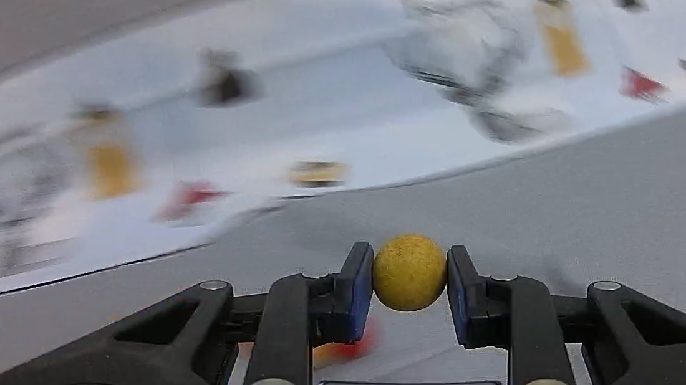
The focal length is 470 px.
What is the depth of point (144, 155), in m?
0.470
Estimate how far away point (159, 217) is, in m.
0.426
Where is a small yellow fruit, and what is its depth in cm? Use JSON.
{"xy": [410, 263], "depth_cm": 12.2}
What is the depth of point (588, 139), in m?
0.503
